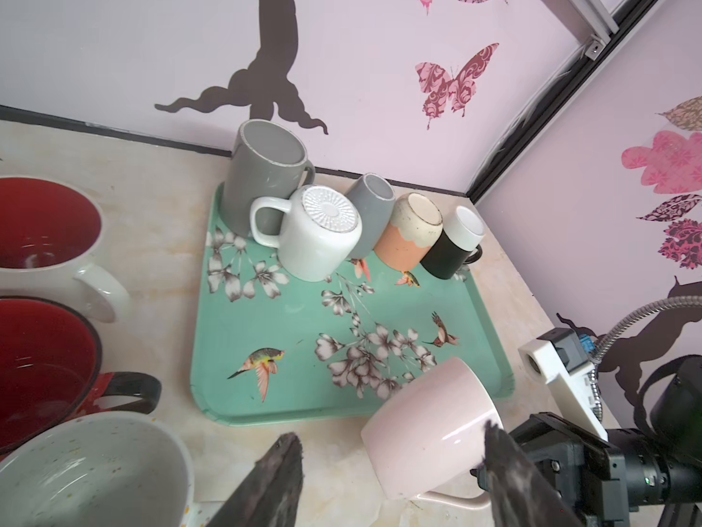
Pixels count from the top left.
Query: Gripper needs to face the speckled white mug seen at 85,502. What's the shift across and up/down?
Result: Move 0.202 m to the left and 0.135 m down to align with the speckled white mug seen at 85,502.
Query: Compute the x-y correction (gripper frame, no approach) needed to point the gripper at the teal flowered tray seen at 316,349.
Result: The alignment correction needed for the teal flowered tray seen at 316,349 in the tool frame is 0.085 m to the left and 0.157 m down.
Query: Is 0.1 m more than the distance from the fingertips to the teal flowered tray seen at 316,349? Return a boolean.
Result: False
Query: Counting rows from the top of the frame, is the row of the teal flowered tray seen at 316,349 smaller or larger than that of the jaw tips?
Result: The row number is smaller for the teal flowered tray seen at 316,349.
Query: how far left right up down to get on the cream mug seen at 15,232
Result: Needs 0.283 m to the left and 0.003 m up to point at the cream mug seen at 15,232.
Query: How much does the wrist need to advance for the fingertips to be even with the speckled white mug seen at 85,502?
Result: 0.062 m more.
